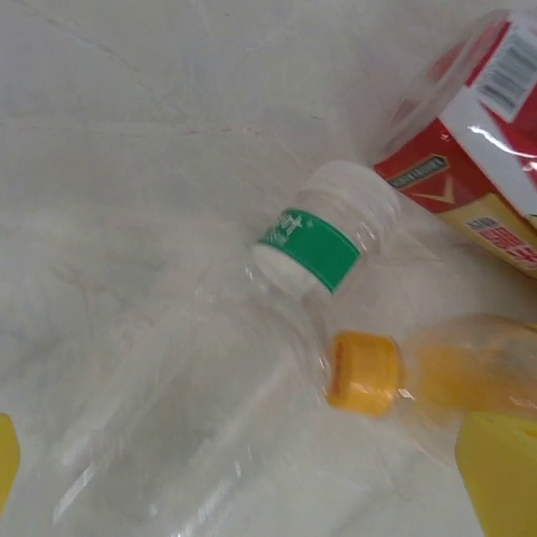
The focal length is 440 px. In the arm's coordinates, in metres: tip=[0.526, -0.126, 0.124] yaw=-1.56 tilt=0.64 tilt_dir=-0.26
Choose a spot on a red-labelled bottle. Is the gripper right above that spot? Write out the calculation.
Red-labelled bottle: pixel (508, 123)
Spot straight below the gripper: (189, 389)
Gap right in the picture ~ 0.103 m
Gap up in the picture ~ 0.093 m
Picture right, in the arm's axes = (cos(yaw), sin(yaw)) = (cos(-1.56), sin(-1.56)) = (0.011, -1.000)
Picture up, in the arm's axes = (-sin(yaw), cos(yaw)) = (1.000, 0.011)
Move = gap right * picture right + gap up * picture up = 0.103 * (0.011, -1.000) + 0.093 * (1.000, 0.011) = (0.094, -0.102) m
New position = tip + move = (0.526, -0.126) + (0.094, -0.102) = (0.620, -0.228) m
Length of the move = sqrt(0.094**2 + (-0.102)**2) = 0.139 m
Lined up (within 0.02 m)? 0.139 >= 0.02, so no
